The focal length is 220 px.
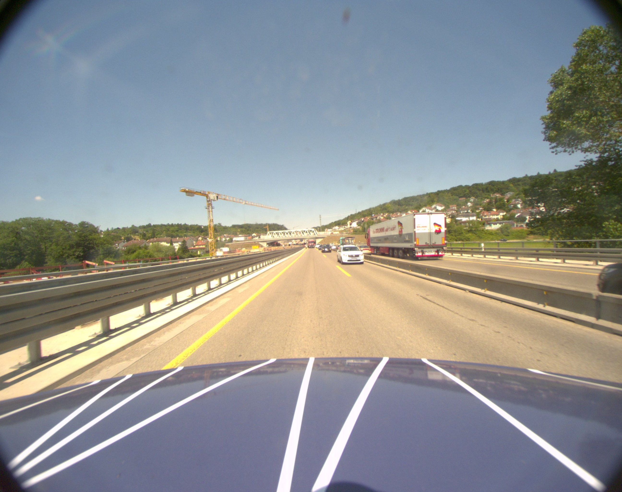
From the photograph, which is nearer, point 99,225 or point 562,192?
point 562,192

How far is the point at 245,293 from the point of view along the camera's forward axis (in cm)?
820

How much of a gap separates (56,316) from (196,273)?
370cm

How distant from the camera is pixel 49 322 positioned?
2947 millimetres

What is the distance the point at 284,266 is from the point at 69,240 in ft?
272

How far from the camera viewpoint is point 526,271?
36.0 ft

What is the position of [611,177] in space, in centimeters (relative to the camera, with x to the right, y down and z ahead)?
(2542, -600, 1857)

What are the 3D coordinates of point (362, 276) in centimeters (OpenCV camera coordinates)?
(258, 143, 1125)

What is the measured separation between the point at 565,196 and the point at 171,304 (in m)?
30.5

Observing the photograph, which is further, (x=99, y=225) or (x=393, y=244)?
(x=99, y=225)

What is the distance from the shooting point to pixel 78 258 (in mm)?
63777

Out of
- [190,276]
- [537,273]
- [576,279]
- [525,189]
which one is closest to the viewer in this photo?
[190,276]

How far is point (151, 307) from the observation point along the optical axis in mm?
4769

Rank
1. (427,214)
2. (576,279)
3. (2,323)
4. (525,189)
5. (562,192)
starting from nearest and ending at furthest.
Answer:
(2,323) < (576,279) < (427,214) < (562,192) < (525,189)

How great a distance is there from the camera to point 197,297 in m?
7.36

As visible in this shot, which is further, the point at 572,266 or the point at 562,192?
the point at 562,192

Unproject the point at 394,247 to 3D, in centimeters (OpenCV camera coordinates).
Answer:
(817, -13, 2160)

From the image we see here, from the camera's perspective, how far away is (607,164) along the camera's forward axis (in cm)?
1972

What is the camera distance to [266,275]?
42.5ft

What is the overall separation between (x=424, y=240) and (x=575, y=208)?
1395cm

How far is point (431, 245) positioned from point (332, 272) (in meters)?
9.18

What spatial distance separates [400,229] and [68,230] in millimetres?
92864

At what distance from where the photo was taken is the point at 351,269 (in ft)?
46.4
